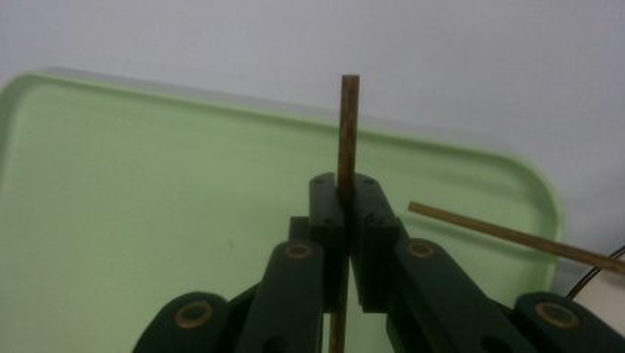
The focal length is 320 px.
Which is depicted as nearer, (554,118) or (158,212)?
(554,118)

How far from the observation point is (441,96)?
16.7 centimetres

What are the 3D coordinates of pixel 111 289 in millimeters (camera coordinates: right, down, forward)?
(-140, 79, 221)

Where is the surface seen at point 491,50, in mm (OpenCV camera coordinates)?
(91, -64, 161)

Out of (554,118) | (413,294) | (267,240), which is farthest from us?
(267,240)

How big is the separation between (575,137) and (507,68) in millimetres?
45

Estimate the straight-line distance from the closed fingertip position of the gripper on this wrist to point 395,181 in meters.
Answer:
0.066

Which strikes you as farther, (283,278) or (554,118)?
(554,118)

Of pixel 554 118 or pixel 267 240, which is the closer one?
pixel 554 118

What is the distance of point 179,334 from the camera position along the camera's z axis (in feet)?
0.168

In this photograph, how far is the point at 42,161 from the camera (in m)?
0.250

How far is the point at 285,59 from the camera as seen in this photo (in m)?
0.193

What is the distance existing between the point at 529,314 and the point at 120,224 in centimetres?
23.9

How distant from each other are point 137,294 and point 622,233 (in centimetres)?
27.2

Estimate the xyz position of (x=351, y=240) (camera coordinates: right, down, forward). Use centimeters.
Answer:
(1.1, 1.8, 9.1)

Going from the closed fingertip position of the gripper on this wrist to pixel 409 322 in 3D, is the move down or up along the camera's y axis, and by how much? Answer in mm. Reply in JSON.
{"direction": "down", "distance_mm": 24}

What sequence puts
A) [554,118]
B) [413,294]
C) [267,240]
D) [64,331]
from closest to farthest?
1. [413,294]
2. [554,118]
3. [267,240]
4. [64,331]

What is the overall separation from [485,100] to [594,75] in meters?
0.047

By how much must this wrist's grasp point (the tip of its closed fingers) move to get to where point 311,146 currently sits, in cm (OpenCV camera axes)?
(-0.9, -2.4, 6.9)

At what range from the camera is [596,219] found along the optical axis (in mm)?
145

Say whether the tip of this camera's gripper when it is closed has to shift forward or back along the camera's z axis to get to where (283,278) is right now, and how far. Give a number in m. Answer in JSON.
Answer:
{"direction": "back", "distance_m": 0.051}

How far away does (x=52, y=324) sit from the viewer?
9.25 inches

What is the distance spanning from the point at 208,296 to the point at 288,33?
6.78 inches

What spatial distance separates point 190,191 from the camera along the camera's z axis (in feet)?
0.675

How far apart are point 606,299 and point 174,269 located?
0.228m

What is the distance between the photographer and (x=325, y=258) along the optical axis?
0.236 feet

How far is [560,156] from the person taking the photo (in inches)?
5.91
